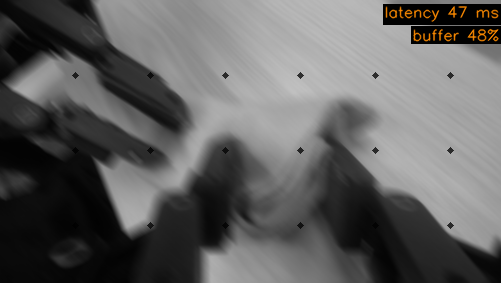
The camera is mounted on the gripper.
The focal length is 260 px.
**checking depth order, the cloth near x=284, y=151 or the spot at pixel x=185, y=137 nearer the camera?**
the cloth near x=284, y=151

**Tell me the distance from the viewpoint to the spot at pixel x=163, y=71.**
15.9 cm

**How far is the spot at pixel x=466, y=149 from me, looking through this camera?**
9.7 cm

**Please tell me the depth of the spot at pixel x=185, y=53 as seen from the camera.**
15.9 cm

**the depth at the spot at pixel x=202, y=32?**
16.0 cm

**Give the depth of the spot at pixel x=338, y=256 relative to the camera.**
9.9 cm

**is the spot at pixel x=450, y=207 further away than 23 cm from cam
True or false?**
false

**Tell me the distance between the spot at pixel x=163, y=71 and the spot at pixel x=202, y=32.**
3.5 cm

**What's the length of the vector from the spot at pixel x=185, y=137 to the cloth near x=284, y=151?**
4.6 cm

